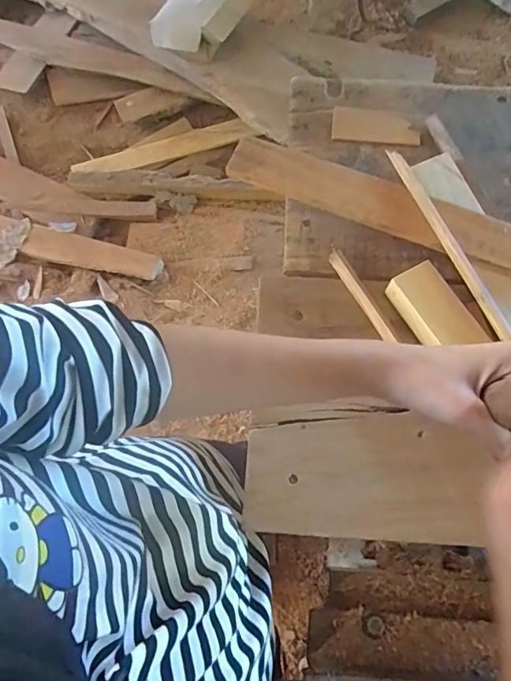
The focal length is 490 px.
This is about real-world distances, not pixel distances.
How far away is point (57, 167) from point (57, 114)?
0.19m

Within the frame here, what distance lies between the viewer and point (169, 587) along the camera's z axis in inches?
13.41

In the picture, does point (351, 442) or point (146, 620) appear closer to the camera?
point (146, 620)

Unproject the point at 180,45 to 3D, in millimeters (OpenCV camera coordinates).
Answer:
(-241, -955, 1599)

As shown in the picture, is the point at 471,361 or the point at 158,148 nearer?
the point at 471,361

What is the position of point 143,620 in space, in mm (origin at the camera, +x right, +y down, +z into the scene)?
(-70, 174, 308)

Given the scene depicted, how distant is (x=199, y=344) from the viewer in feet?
1.13

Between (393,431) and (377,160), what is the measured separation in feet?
1.05

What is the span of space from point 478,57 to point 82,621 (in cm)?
220.0

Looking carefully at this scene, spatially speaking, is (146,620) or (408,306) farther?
(408,306)

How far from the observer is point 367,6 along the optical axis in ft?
5.95

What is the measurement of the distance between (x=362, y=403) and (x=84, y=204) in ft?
4.24

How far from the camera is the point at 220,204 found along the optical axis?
1556mm

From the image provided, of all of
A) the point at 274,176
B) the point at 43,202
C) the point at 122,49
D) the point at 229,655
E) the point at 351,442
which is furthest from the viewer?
the point at 122,49

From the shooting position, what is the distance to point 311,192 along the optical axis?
1.719ft

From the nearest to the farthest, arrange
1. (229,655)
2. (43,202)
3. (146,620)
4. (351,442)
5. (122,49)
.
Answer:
(146,620) < (229,655) < (351,442) < (43,202) < (122,49)

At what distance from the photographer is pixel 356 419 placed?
48.3 cm

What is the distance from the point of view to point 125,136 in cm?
169.8

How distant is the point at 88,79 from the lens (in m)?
1.67

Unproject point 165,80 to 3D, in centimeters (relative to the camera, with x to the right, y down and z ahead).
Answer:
(-29.8, -85.9, 163.0)

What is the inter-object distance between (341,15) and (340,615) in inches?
70.25

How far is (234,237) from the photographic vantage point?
1.53 meters

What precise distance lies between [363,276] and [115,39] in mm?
1652
